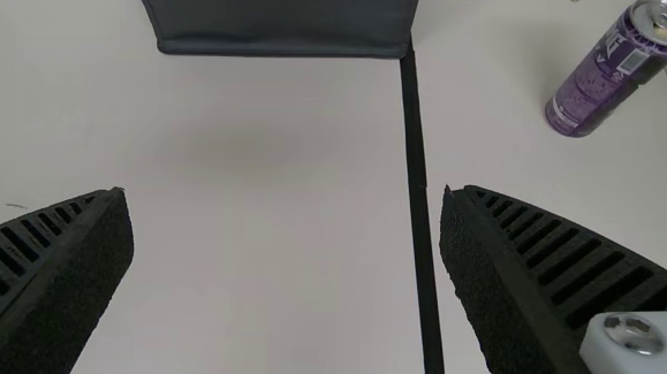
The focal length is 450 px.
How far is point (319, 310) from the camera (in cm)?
41.6
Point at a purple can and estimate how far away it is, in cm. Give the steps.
Pixel: (611, 74)
Edge pixels: (598, 42), (637, 87)
Apparent size = sqrt((637 - 598)^2 + (87 - 42)^2) = 60 px
Real size ≈ 5.4 cm
Depth = focal length * real size / apparent size = 450 * 5.4 / 60 = 40.5 cm
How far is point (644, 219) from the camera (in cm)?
46.1
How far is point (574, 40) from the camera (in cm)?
55.5
